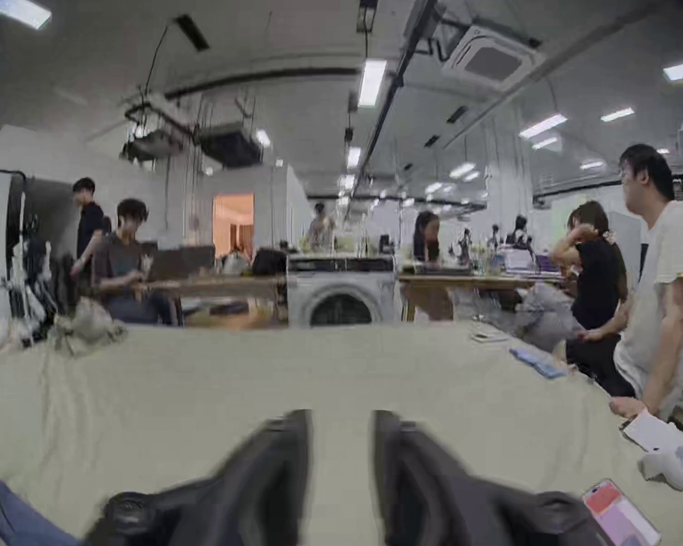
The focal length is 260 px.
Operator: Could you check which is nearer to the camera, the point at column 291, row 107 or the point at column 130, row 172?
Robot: the point at column 130, row 172
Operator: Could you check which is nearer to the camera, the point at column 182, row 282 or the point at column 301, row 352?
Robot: the point at column 301, row 352
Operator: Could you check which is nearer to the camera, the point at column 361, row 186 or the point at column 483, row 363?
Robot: the point at column 483, row 363
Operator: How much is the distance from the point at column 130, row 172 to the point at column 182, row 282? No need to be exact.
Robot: 5.1 m
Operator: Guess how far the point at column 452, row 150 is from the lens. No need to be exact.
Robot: 7.2 m
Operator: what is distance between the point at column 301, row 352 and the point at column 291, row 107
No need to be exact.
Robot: 7.4 m
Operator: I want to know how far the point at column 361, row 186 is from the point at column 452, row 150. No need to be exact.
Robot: 3.2 m
